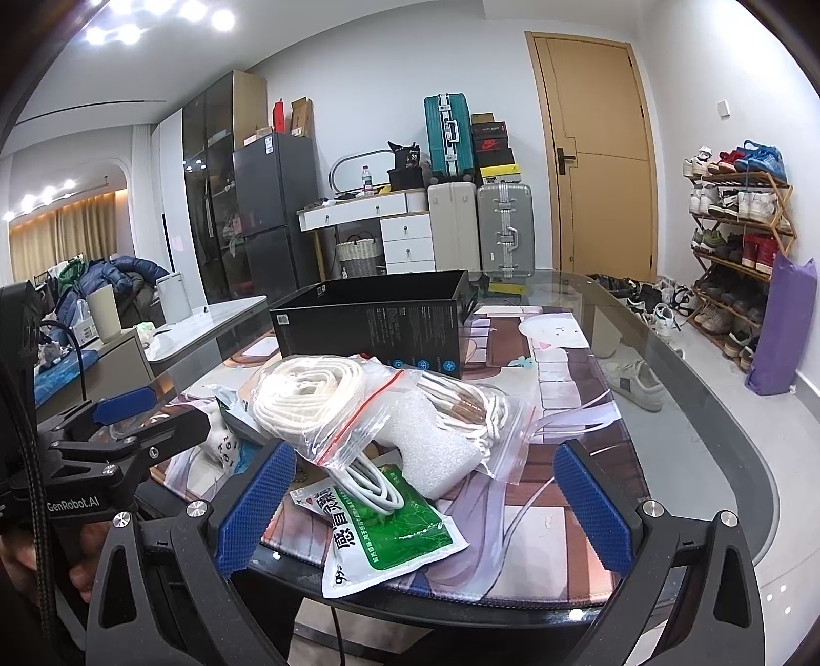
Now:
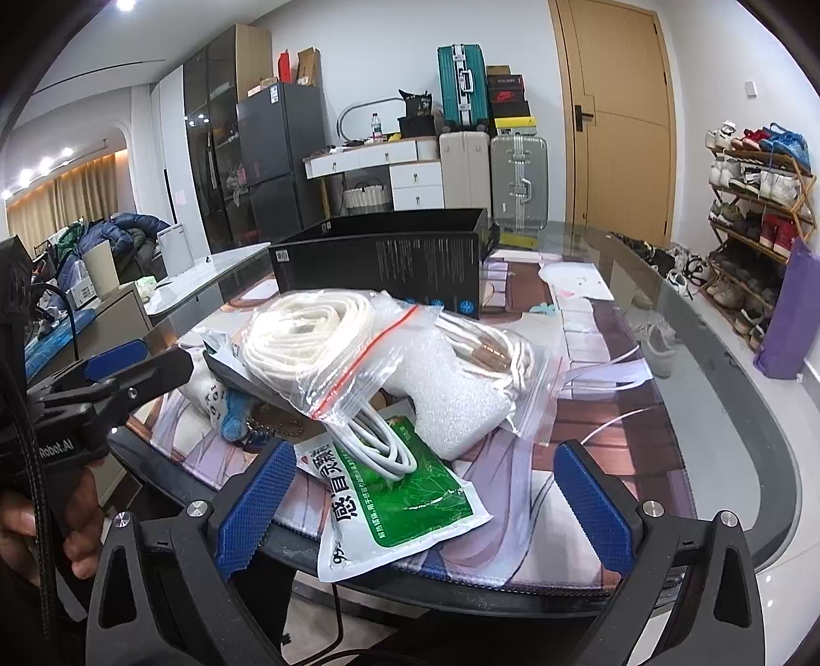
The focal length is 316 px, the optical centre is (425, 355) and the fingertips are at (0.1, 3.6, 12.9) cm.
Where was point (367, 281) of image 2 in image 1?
[359, 343]
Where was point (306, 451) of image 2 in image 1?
[310, 493]
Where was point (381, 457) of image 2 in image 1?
[374, 496]
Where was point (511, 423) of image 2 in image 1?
[486, 467]
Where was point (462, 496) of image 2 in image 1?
[442, 528]
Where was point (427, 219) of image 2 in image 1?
[413, 281]
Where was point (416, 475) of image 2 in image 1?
[404, 511]
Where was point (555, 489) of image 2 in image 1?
[525, 520]
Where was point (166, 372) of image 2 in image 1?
[185, 432]
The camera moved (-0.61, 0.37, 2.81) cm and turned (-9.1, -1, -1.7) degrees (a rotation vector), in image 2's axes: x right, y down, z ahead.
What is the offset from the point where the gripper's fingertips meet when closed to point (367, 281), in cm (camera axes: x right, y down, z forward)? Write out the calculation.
Same point in image 1: (359, 343)
Lens distortion: too large to triangulate
Depth by eye ≈ 23.7 cm
Right of the camera ≈ -4.5 cm
Down from the camera ≈ -5.8 cm
Offset = (right, down, depth) - fingertips = (-4.5, -5.8, 23.7) - (0.1, 3.6, 12.9) = (-4.6, -9.4, 10.8) cm
Would closing now pinch that exact spot? no
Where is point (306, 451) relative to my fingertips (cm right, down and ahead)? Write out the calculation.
Same point in image 1: (310, 493)
Lens distortion: too large to triangulate
Depth by eye ≈ 14.3 cm
Right of the camera ≈ -5.8 cm
Down from the camera ≈ 4.7 cm
Offset = (right, down, depth) - fingertips = (-5.8, 4.7, 14.3) - (0.1, 3.6, 12.9) = (-5.9, 1.1, 1.4) cm
Would closing now pinch that exact spot? no
